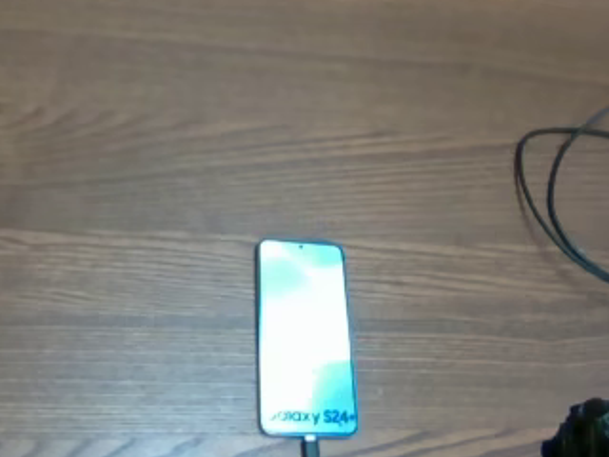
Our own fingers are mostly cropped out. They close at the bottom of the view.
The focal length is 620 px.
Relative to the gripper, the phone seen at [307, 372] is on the right.
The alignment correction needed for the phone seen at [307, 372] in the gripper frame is 6.6 cm right and 24.2 cm down.
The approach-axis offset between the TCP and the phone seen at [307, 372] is 31.0 cm.
